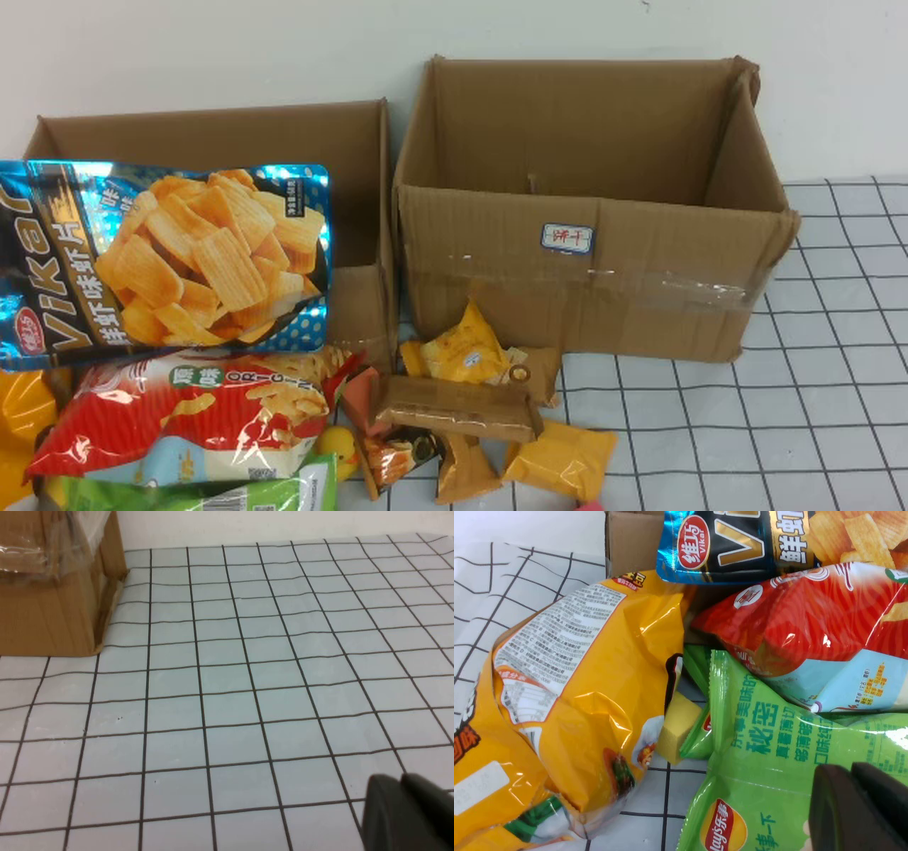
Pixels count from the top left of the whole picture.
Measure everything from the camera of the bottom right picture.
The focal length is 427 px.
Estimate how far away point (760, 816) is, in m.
0.24
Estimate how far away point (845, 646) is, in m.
0.23
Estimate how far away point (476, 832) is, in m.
0.25
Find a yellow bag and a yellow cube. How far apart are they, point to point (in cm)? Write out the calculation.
Yellow bag: pixel (575, 709), depth ≈ 22.8 cm
Yellow cube: pixel (677, 732), depth ≈ 31.2 cm
Offset across the image ≈ 5.9 cm
Depth offset = 31.2 - 22.8 = 8.4 cm
Straight-line distance = sqrt(offset across the image^2 + depth offset^2) = sqrt(5.9^2 + 8.4^2) = 10.3 cm
